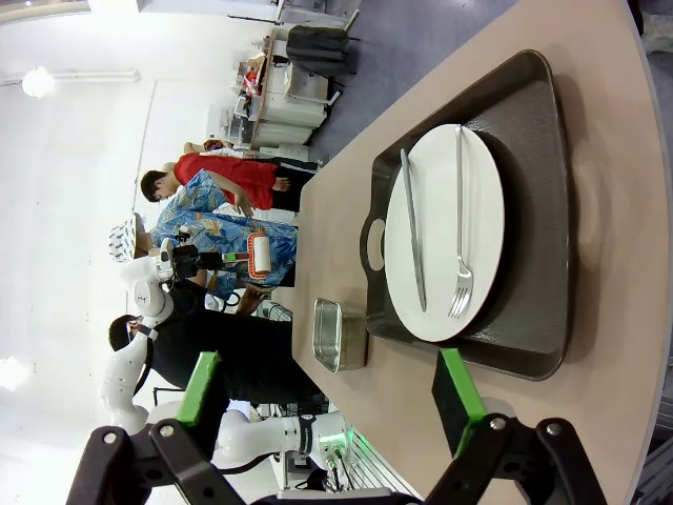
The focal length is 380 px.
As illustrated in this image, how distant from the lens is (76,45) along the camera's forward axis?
3526 millimetres

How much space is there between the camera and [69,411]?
3.814 m

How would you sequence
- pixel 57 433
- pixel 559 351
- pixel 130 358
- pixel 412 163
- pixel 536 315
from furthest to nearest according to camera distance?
pixel 57 433
pixel 130 358
pixel 412 163
pixel 536 315
pixel 559 351

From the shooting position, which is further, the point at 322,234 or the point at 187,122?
the point at 187,122

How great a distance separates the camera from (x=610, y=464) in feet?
0.667

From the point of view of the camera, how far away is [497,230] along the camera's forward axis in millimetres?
338

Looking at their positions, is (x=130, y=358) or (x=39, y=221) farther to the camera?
(x=39, y=221)

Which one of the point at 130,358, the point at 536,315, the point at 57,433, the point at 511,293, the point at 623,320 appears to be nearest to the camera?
the point at 623,320

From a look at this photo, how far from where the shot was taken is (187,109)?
4355 mm

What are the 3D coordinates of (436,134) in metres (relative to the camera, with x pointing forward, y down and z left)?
(0.445, -0.153, -0.122)

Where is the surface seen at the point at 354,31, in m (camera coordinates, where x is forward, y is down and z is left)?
(3.567, -2.421, -0.170)

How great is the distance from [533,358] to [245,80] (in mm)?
4414

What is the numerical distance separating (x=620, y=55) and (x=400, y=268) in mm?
387

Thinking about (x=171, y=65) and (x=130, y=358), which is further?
(x=171, y=65)

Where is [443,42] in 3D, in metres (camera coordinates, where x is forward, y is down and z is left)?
(2.008, -1.314, -0.638)

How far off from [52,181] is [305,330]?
4.619 meters

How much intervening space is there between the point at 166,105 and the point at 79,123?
1230 millimetres

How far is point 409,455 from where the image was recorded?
1.596ft

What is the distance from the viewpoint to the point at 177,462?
0.266ft

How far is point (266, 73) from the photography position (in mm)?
3764

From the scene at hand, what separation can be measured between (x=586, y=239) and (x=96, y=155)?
202.13 inches

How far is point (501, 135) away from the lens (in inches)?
14.25

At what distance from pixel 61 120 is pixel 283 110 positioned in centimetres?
303.1
